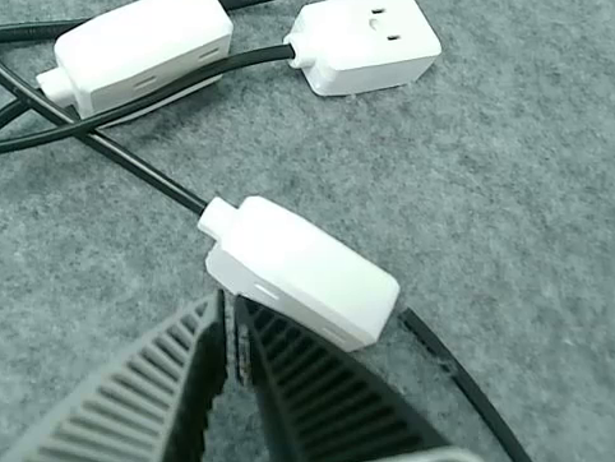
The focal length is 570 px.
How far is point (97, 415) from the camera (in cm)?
9.1
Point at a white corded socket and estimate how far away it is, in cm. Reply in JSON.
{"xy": [144, 44], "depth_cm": 16.3}
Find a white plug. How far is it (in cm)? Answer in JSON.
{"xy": [365, 42], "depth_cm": 19.7}
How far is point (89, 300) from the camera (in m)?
0.161
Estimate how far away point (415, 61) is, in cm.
20.6
